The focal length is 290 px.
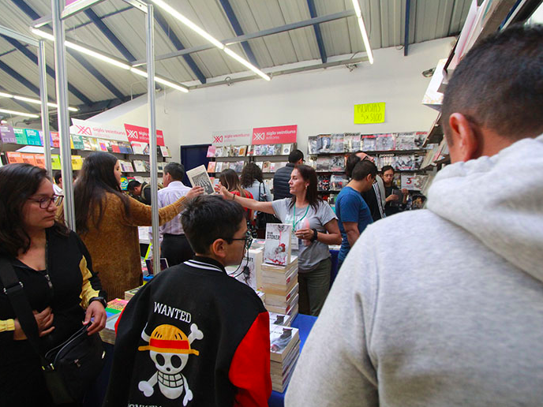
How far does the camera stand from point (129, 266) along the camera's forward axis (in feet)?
6.62

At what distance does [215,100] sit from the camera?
8947 millimetres

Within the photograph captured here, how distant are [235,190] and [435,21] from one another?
18.9 feet

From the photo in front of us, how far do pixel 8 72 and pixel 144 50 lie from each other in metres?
4.98

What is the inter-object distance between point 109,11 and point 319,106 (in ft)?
18.2

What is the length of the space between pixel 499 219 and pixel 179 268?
1.00m

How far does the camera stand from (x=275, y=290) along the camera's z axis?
5.30 ft

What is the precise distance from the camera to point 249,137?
8.39 meters

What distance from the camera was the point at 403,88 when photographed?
6.73 metres

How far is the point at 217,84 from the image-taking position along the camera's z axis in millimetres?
8839

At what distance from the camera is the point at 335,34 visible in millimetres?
6781

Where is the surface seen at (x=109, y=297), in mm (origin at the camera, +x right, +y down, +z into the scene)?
(-1110, 644, 1979)

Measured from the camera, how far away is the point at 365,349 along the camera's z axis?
0.44 metres

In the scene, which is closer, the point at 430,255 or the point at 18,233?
the point at 430,255

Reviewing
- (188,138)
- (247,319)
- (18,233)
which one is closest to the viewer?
(247,319)

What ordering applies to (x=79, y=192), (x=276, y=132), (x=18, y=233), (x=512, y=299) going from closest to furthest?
(x=512, y=299) → (x=18, y=233) → (x=79, y=192) → (x=276, y=132)

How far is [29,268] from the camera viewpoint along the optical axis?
125 cm

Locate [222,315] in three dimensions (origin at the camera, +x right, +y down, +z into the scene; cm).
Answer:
(-17, 37, 97)

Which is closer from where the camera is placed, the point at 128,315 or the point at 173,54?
the point at 128,315

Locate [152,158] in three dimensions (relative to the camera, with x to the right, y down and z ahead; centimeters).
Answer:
(-74, -28, 182)

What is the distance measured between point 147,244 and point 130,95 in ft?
28.0

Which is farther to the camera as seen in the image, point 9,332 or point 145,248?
point 145,248

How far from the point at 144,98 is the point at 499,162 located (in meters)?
10.4
